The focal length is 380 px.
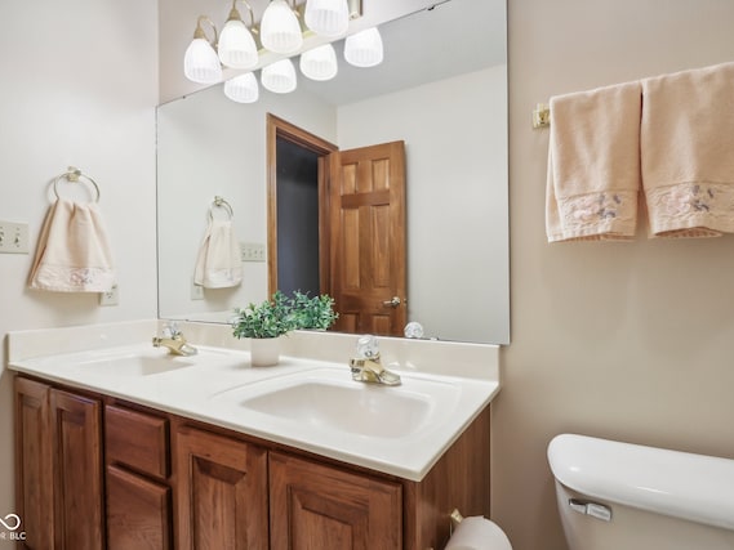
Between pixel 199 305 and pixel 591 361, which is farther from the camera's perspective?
pixel 199 305

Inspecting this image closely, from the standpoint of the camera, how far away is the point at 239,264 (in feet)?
5.25

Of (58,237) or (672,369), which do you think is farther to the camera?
(58,237)

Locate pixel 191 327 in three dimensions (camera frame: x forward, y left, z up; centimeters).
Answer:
(165, 75, -23)

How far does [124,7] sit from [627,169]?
6.61 ft

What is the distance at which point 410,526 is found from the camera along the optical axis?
0.58m

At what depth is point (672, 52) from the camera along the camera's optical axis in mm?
802

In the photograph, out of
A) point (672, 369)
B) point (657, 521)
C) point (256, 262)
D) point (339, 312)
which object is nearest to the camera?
point (657, 521)

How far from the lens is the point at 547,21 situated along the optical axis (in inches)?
36.7

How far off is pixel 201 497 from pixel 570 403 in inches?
34.5

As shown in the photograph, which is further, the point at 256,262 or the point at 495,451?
the point at 256,262

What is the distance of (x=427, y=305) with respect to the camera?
1.13 metres

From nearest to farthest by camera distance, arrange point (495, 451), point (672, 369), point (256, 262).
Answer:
point (672, 369) < point (495, 451) < point (256, 262)

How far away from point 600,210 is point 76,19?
6.35ft

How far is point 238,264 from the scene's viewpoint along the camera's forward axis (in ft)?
5.27

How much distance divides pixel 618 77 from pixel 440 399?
2.80 feet

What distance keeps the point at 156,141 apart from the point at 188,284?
0.68 meters

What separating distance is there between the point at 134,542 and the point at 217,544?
340mm

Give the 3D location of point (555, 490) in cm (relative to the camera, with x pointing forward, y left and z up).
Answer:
(94, -48, -55)

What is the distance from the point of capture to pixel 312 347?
131 cm

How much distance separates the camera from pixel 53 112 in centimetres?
141

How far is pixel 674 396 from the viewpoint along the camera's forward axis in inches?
31.9

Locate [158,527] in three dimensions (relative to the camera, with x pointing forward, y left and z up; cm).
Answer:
(90, 49, -59)
